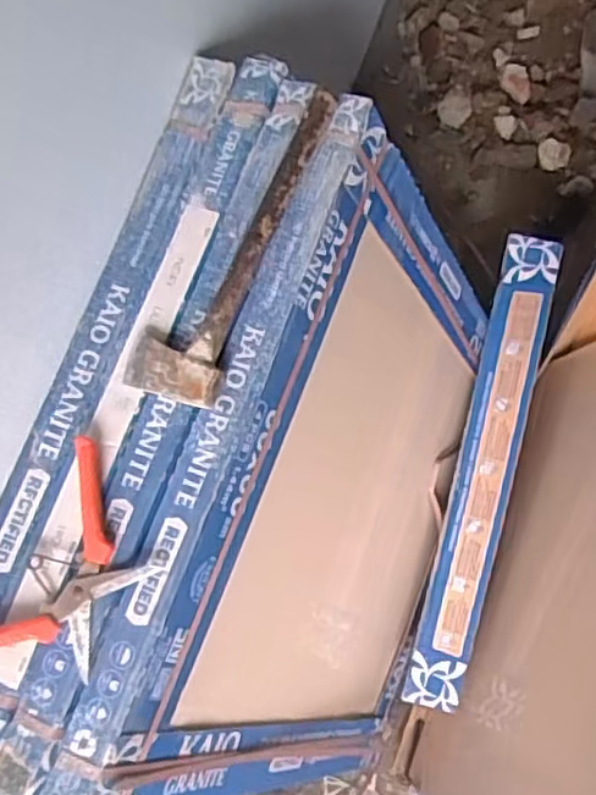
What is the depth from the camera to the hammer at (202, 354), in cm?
61.2
